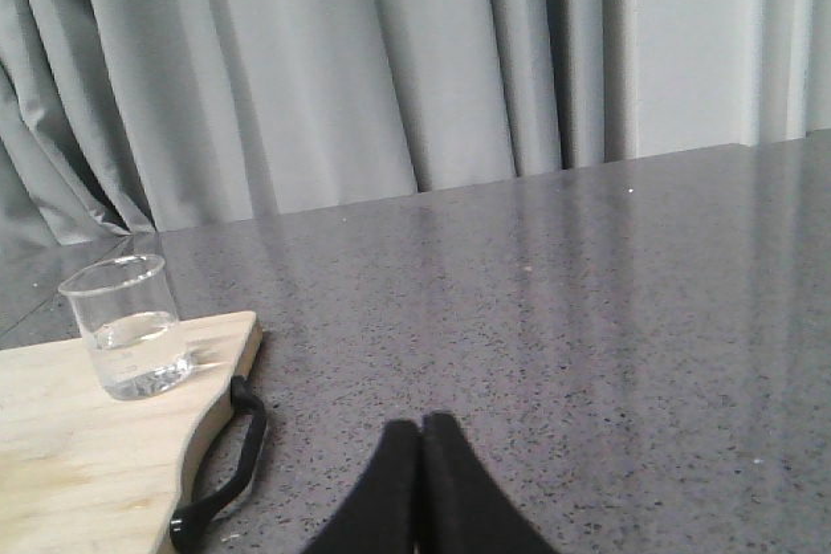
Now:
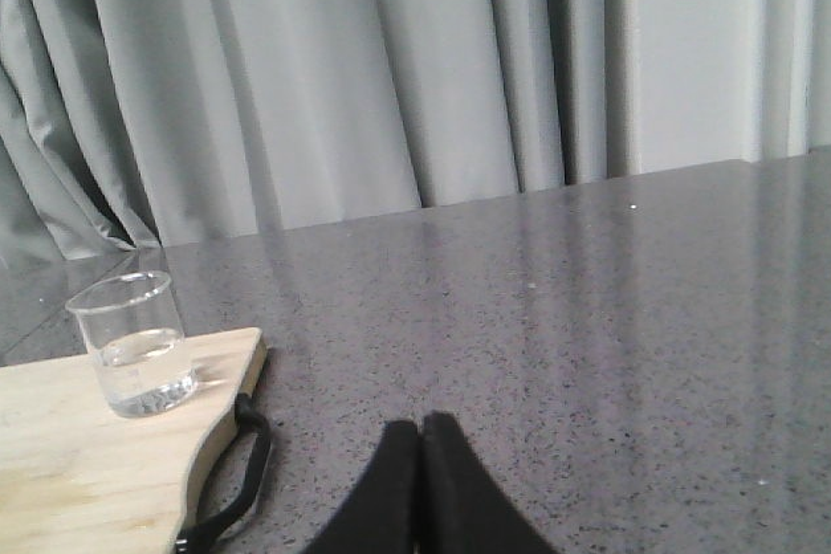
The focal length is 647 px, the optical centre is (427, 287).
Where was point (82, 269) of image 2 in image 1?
[77, 254]
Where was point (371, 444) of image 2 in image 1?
[367, 427]
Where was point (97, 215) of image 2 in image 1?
[91, 200]
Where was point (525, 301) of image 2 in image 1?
[521, 284]
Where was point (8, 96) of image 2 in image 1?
[0, 80]
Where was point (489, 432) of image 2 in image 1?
[485, 413]
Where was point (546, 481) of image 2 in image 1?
[541, 461]
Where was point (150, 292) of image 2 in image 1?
[143, 274]
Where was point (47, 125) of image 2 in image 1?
[39, 110]
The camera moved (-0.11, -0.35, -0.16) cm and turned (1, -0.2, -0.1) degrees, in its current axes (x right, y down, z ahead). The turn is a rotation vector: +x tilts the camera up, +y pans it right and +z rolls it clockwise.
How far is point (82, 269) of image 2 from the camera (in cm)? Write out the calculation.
In image 1: (77, 254)
Lens distortion: small
With the camera's turn undone = (77, 254) rotated by (-1, 0.2, 0.1) degrees = (80, 265)
Parallax in y = 265 - 269 = -4 px, too small to triangulate
Estimated depth ~ 68.0 cm
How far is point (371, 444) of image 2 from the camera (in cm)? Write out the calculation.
In image 1: (367, 427)
Lens distortion: small
With the camera's turn undone = (367, 427) rotated by (-1, 0.2, 0.1) degrees = (369, 439)
Parallax in y = 439 - 444 = -5 px, too small to triangulate
Estimated depth ~ 30.3 cm
